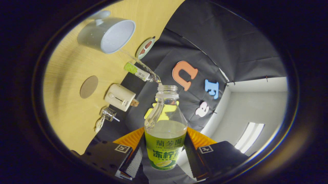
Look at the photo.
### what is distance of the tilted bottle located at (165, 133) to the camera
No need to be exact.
9 centimetres.

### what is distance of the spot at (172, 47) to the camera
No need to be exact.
75 centimetres.

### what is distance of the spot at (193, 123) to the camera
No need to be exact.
110 centimetres.

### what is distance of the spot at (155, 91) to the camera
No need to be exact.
80 centimetres.

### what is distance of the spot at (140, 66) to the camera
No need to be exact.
70 centimetres.

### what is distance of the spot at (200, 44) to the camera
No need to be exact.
74 centimetres.

